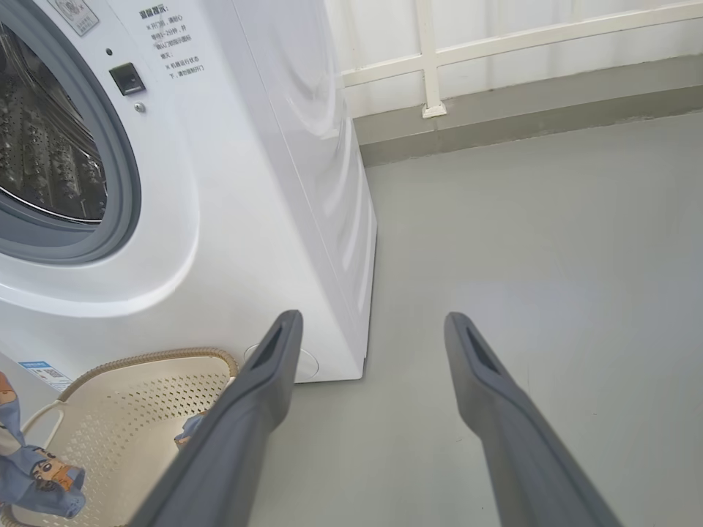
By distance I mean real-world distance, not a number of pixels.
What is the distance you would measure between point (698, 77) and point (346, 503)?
1.165 m

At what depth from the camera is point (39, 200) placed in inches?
18.98

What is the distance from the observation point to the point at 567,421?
41.1 centimetres

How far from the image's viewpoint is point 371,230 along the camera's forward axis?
711mm

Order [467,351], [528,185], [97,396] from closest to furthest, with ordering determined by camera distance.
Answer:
[467,351] → [97,396] → [528,185]

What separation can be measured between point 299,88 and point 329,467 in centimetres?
43.9

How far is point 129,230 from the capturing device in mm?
392

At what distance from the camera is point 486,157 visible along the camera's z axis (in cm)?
91.4

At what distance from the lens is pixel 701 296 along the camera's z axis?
474mm

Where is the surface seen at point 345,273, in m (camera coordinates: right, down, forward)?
(-0.008, 0.014, 0.483)

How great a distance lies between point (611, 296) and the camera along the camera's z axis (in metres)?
0.517

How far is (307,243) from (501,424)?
12.11 inches

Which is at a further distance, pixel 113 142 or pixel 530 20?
pixel 530 20

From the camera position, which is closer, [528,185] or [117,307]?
[117,307]

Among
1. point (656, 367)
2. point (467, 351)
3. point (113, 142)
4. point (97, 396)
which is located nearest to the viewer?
point (467, 351)

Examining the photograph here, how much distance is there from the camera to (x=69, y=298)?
1.556ft

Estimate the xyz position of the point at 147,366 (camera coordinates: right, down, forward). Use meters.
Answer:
(-0.280, 0.142, 0.507)

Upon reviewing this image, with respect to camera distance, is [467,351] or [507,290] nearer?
[467,351]

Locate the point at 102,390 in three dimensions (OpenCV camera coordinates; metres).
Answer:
(-0.349, 0.179, 0.517)

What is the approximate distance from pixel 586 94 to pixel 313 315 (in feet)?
3.043

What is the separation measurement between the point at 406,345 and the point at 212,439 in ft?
1.659

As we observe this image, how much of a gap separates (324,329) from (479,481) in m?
0.237

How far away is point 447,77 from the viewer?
3.556 ft
